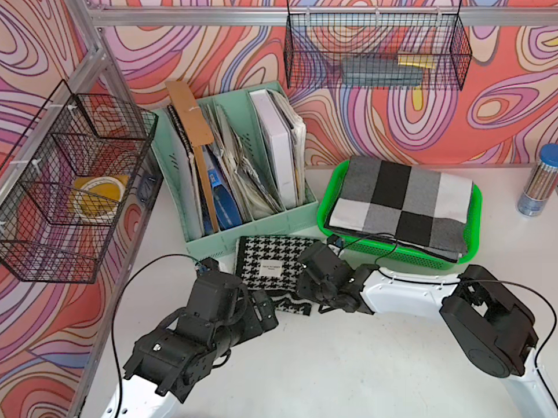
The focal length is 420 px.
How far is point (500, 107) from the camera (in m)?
1.12
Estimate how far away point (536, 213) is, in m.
1.10
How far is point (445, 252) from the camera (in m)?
0.92
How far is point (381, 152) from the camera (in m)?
1.23
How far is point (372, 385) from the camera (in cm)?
84.9
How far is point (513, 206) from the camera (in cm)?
113.8
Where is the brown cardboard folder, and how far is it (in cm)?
(201, 137), 81.2 cm
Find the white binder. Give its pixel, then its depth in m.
(257, 202), 1.055 m
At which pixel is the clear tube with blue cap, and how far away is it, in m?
(554, 158), 0.980 m
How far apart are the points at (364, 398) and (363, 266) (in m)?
0.28
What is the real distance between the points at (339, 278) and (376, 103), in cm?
53.2
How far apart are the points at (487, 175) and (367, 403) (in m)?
0.73
